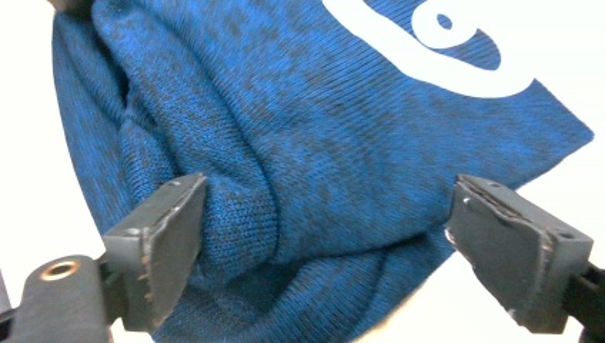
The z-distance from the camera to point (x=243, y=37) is 12.9 cm.
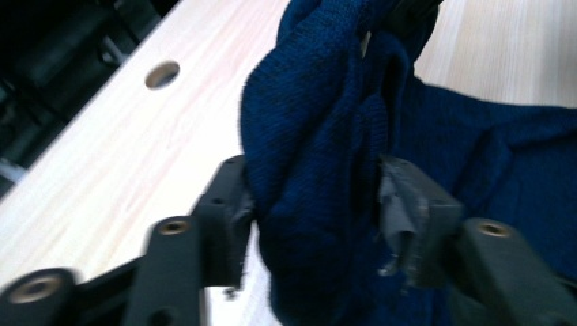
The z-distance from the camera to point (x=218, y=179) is 8.7 cm.
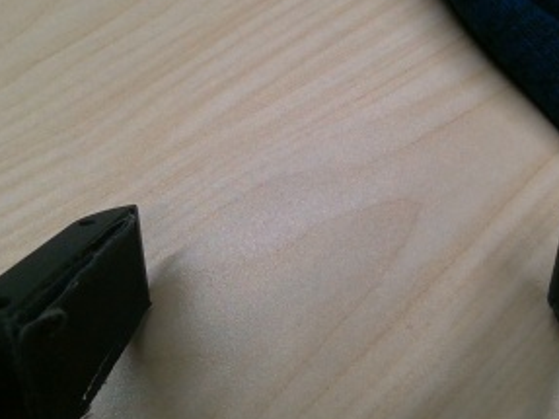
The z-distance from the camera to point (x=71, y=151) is 12.3 cm.
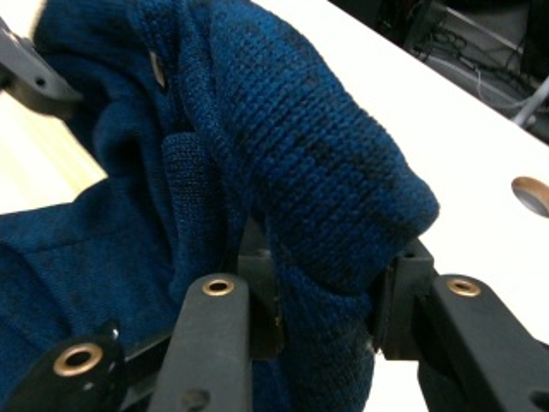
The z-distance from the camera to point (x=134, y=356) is 6.5 cm.
